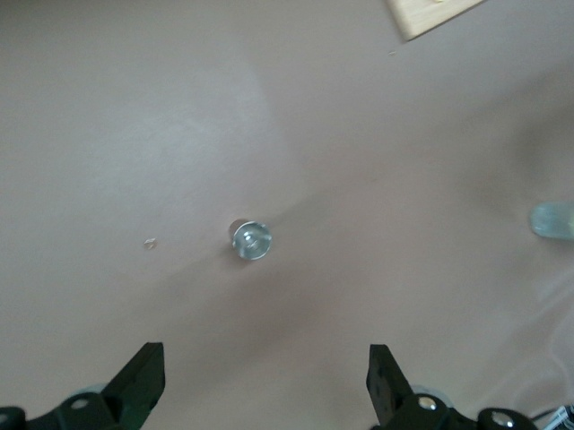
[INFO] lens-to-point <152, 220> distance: 51.5 centimeters
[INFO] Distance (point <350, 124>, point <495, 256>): 39.8 centimeters
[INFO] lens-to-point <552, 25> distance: 69.6 centimeters
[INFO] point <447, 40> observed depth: 63.4 centimeters
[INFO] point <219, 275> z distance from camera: 54.5 centimeters
